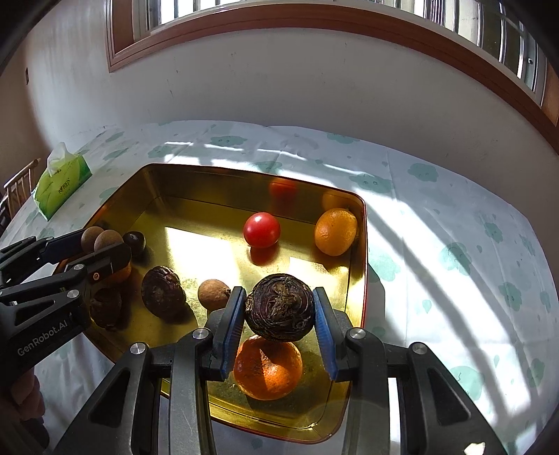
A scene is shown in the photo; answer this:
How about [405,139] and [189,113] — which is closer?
[405,139]

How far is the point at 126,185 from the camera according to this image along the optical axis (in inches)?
7.17

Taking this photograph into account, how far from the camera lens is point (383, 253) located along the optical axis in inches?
7.49

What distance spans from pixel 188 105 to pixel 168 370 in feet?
2.212

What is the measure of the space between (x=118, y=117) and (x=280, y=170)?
0.841 meters

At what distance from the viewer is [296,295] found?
103 mm

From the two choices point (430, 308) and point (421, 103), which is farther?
point (421, 103)

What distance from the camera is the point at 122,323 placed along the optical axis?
13.7cm

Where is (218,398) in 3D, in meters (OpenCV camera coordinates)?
(-0.039, 0.106, 0.110)

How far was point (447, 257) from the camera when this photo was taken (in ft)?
0.609

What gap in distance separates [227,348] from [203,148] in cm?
33.2

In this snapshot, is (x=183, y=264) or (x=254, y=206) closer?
(x=183, y=264)

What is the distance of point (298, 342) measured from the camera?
5.47 inches

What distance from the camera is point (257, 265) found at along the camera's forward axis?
18.0 cm

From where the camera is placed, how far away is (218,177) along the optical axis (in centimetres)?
19.8

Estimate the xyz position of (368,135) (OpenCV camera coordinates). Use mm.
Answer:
(213, -241, 435)

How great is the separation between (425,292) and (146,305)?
237mm

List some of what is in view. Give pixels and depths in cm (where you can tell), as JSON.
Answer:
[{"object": "gold tray", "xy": [356, 245]}, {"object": "dark wrinkled fruit", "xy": [280, 312], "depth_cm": 9.8}, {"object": "orange", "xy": [267, 371], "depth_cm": 9.9}]
